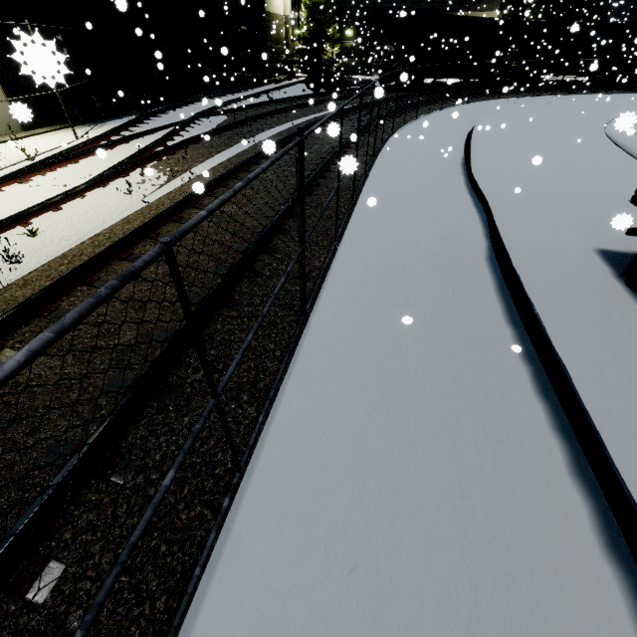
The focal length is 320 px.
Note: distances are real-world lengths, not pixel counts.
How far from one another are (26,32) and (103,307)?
49.8 feet

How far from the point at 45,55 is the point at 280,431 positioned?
2800 millimetres

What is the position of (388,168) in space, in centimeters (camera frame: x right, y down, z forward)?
(208, -443, 942)

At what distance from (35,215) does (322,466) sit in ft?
23.3

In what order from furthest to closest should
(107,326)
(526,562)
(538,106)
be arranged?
(538,106), (107,326), (526,562)

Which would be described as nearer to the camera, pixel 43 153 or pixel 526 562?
pixel 526 562

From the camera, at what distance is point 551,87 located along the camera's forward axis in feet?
89.8

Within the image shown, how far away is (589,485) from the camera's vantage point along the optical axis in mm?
2939

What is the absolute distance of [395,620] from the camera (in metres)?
2.04

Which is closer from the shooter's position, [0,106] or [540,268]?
[540,268]

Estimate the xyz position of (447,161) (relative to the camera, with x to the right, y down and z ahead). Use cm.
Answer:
(423, -514, 1045)

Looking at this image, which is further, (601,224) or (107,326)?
(601,224)

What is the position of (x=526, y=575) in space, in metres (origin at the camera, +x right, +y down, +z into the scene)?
(1.59, 1.98, 2.45)

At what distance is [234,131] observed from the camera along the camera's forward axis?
487 inches

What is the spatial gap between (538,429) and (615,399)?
28.8 inches

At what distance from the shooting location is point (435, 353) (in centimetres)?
403

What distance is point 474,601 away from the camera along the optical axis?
2268 mm

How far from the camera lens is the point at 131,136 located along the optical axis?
1081 cm

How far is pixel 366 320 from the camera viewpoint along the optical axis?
4.13 meters

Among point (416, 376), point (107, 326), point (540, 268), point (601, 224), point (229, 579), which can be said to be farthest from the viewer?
point (601, 224)

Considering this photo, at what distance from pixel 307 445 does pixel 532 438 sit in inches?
93.1

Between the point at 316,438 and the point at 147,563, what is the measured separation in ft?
4.82

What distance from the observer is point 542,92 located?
25219mm
